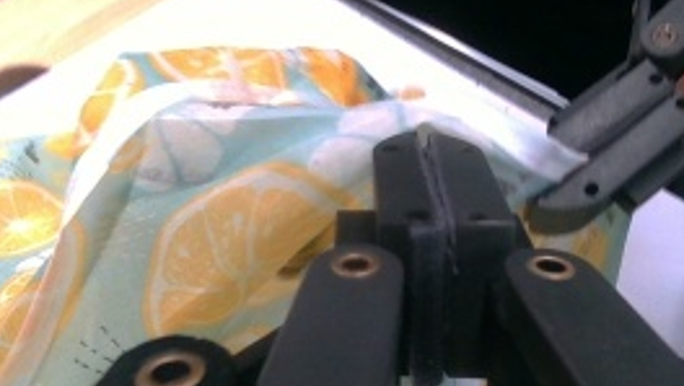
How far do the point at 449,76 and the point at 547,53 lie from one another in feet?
3.166

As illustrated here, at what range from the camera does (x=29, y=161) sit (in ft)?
1.118

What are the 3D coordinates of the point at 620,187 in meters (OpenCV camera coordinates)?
(0.065, -0.001, 0.126)

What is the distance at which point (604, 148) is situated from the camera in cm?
13.0

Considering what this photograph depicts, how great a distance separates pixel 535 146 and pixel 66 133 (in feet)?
1.050

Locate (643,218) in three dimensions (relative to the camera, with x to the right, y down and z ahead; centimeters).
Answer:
(25.4, 2.2, 45.5)

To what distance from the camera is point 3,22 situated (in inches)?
18.07

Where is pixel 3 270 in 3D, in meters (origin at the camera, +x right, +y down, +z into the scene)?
(-0.172, 0.040, 0.297)

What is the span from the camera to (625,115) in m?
0.131

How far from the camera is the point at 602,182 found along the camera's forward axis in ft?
0.415

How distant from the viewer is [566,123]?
0.136 metres

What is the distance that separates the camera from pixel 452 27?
1.464 metres

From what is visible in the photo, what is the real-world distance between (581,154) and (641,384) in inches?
3.67

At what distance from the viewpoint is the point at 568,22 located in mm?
1290

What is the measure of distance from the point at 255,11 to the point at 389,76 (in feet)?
0.428

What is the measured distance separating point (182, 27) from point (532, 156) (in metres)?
0.411

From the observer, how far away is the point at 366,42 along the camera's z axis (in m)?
0.518

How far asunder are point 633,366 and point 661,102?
0.330 ft
